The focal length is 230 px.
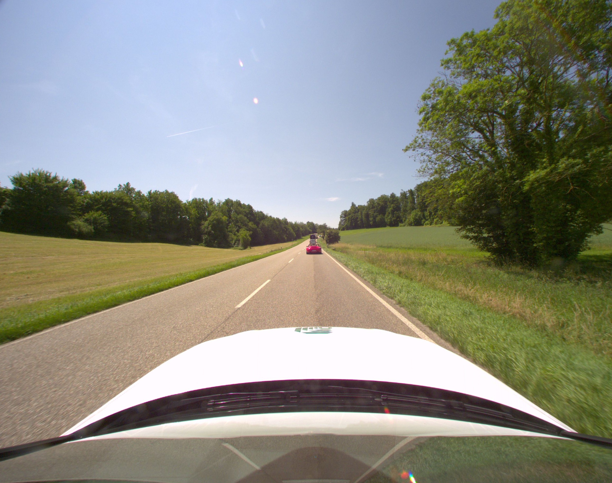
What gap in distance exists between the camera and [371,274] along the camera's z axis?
934 centimetres

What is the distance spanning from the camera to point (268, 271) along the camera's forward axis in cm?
1274

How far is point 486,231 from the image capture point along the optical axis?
62.5ft

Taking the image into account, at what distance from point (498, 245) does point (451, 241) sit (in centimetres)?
2763

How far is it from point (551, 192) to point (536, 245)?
3922 millimetres

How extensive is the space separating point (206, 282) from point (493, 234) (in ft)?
72.7

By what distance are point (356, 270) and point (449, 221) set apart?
16583 mm

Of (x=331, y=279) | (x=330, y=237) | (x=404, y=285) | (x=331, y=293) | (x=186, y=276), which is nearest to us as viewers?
(x=331, y=293)

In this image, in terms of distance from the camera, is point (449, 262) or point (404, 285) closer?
point (404, 285)

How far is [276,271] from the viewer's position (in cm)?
1233

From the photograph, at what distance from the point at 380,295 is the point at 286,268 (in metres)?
8.36

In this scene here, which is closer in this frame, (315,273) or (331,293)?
(331,293)

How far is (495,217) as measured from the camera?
19709 mm

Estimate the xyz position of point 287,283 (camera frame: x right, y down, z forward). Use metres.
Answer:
(-0.86, 1.62, 8.73)

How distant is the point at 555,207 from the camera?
15.3 meters

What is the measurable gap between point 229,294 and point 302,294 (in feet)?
7.67

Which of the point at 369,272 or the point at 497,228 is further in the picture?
the point at 497,228

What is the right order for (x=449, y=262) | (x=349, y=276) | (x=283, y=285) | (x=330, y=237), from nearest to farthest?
(x=283, y=285), (x=349, y=276), (x=449, y=262), (x=330, y=237)

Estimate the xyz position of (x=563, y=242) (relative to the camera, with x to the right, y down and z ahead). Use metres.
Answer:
(18.11, 0.16, 16.41)

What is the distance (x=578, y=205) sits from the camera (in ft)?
52.5

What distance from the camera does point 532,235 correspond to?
705 inches

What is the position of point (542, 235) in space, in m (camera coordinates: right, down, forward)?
(16.64, -0.36, 16.39)

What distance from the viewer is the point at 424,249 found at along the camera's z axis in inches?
1437
